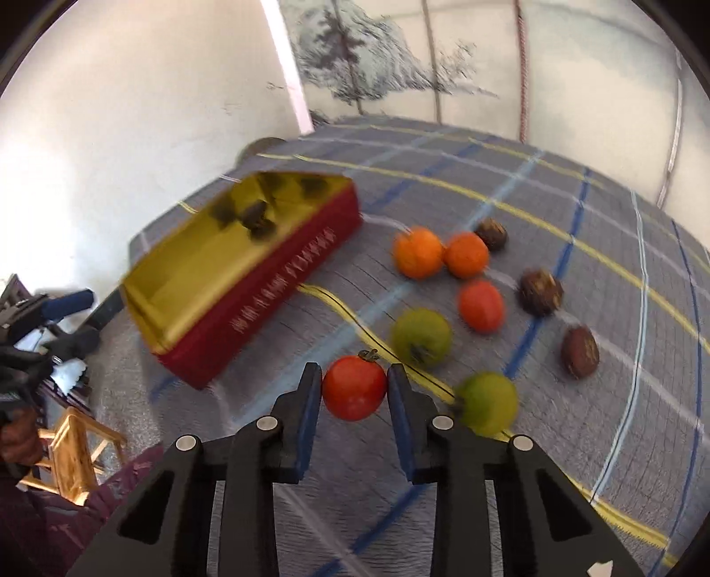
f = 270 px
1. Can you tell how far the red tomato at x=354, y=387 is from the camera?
About 109 mm.
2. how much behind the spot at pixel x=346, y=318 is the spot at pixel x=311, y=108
About 1267 mm.
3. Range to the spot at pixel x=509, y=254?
About 215 mm.
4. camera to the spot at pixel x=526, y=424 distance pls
About 126 mm.
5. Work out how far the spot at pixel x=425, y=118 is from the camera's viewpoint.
About 1008 mm.
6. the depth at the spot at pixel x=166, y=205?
About 1321 mm.
